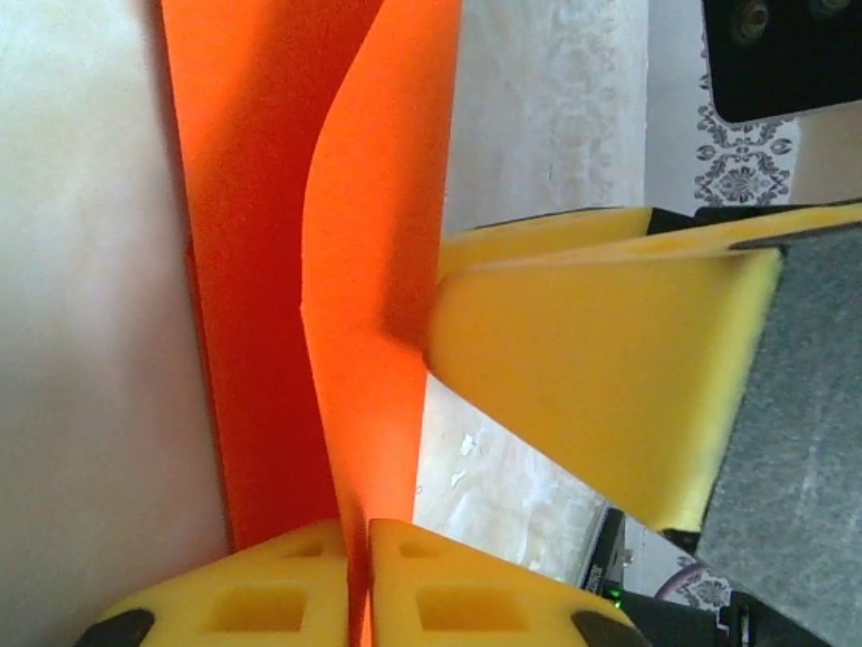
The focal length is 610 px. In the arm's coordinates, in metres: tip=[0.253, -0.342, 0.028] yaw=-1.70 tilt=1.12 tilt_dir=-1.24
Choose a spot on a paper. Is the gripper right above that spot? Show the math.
Paper: at (259, 181)
Where the gripper would land: (361, 547)
Offset right in the picture ≈ -0.015 m
Offset up in the picture ≈ 0.054 m
Picture right, in the arm's axes = (cos(yaw), sin(yaw)) = (cos(-1.70), sin(-1.70)) = (-0.129, -0.992)
Picture up, in the arm's axes = (-sin(yaw), cos(yaw)) = (0.992, -0.129)
Move = offset right × picture right + offset up × picture up = -0.015 × (-0.129, -0.992) + 0.054 × (0.992, -0.129) = (0.056, 0.008) m
Goal = tip + move = (0.253, -0.342) + (0.056, 0.008) = (0.309, -0.334) m
Length of the move = √(0.056² + 0.008²) = 0.057 m
Lined up (within 0.02 m)? 0.057 ≥ 0.02, so no
